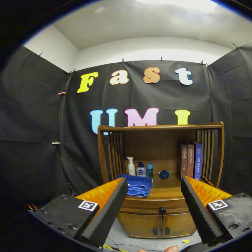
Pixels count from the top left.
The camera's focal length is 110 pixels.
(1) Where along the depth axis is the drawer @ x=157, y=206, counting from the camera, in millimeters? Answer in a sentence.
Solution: The drawer @ x=157, y=206 is at a depth of 405 millimeters.
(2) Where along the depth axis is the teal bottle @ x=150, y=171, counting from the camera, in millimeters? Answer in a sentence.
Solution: The teal bottle @ x=150, y=171 is at a depth of 640 millimeters.
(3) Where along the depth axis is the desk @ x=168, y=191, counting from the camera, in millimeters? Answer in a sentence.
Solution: The desk @ x=168, y=191 is at a depth of 475 millimeters.
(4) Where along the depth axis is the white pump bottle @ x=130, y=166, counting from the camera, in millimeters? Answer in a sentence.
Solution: The white pump bottle @ x=130, y=166 is at a depth of 681 millimeters.
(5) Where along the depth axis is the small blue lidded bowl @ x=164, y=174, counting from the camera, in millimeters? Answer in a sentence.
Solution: The small blue lidded bowl @ x=164, y=174 is at a depth of 639 millimeters.
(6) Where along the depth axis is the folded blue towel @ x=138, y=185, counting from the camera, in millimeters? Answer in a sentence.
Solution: The folded blue towel @ x=138, y=185 is at a depth of 497 millimeters.
